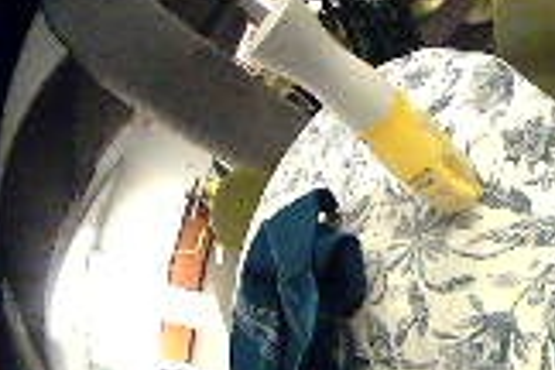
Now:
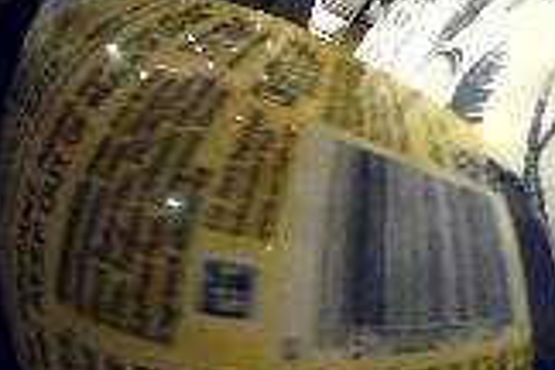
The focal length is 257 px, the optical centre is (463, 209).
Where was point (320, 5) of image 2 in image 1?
[248, 35]
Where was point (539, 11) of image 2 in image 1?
[467, 113]
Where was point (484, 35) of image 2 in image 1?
[448, 117]
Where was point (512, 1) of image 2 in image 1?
[458, 106]
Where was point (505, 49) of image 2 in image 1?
[457, 124]
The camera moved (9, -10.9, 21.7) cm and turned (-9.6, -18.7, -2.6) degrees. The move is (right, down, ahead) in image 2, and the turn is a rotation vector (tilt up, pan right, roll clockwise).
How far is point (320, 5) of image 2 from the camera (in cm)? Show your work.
Match in image 1: (248, 35)
Lens distortion: too large to triangulate
Depth ≈ 334.2 cm
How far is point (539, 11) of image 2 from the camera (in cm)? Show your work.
Match in image 1: (467, 113)
Lens distortion: too large to triangulate
Depth ≈ 8.7 cm
